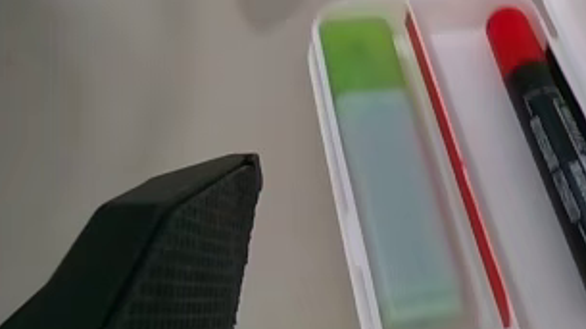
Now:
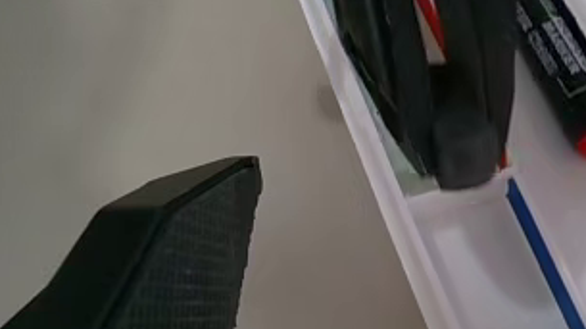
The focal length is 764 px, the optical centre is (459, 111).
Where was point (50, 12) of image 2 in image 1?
[65, 112]
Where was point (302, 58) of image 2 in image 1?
[312, 180]
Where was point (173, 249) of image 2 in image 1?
on the gripper
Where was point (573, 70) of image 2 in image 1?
out of view
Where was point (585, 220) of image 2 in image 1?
out of view
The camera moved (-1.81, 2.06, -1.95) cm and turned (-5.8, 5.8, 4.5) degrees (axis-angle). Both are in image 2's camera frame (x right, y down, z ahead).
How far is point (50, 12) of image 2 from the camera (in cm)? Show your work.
In image 1: (65, 112)
Lens distortion: small
Corrected for the turn = (65, 112) rotated by (5.8, -5.8, -4.5) degrees = (-42, 68)
Shift in x = -42 - 50 = -92 px
Pixels from centre = -42 - 459 = -501 px
Depth = (focal length · move right - pixels from centre · move ahead) / shift = (764 · (-1.81) - (-501) · (-1.95)) / (-92) = (-1382.84 - 976.95) / (-92) = -2359.79 / (-92) = 25.6 cm
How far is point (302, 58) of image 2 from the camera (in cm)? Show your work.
In image 1: (312, 180)
Lens distortion: small
Corrected for the turn = (312, 180) rotated by (5.8, -5.8, -4.5) degrees = (234, 118)
Shift in x = 234 - 302 = -68 px
Pixels from centre = 234 - 459 = -225 px
Depth = (focal length · move right - pixels from centre · move ahead) / shift = (764 · (-1.81) - (-225) · (-1.95)) / (-68) = (-1382.84 - 438.75) / (-68) = -1821.59 / (-68) = 26.8 cm
